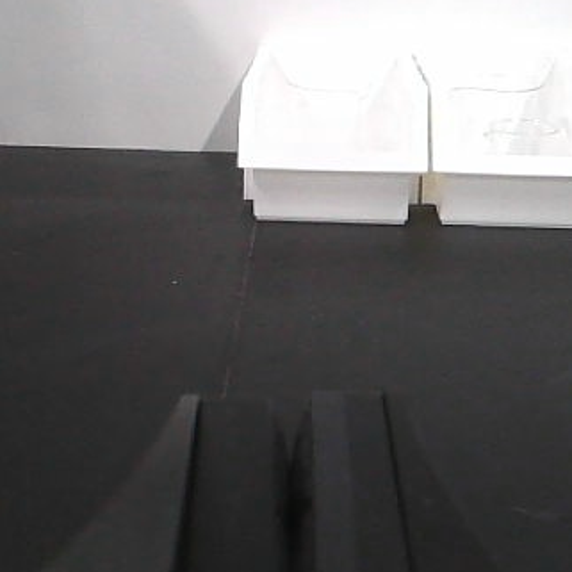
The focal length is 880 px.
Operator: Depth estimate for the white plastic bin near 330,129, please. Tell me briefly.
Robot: The white plastic bin near 330,129 lies at roughly 0.861 m from the camera.
